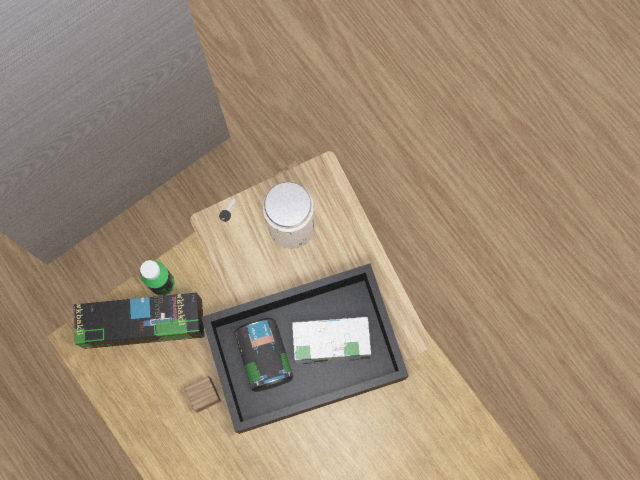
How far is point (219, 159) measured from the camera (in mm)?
2509

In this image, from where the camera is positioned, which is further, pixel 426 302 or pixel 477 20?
pixel 477 20

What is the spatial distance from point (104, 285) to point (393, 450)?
1045 mm

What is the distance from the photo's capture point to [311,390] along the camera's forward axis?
1.689 metres

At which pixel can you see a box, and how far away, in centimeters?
[331,340], 163.3 centimeters

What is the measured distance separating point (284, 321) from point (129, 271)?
2.755 feet

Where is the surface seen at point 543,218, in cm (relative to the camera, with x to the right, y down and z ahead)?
(56.1, -5.4, 245.9)

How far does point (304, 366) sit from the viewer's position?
169.9 cm

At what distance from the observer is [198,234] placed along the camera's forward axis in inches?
69.26

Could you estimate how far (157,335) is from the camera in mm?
1649

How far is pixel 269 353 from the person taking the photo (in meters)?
1.632

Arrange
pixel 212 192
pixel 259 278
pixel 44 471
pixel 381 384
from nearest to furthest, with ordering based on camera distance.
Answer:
pixel 381 384 → pixel 259 278 → pixel 44 471 → pixel 212 192

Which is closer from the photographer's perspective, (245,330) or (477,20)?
(245,330)

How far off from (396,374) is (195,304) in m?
0.358

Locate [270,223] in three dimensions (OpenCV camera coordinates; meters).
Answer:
(-0.082, -0.027, 1.622)

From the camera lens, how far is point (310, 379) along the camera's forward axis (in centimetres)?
169.3

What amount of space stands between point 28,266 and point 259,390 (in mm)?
1031

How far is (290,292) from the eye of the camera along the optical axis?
1.656 m

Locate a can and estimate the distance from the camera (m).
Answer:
[263, 354], 1.631 m
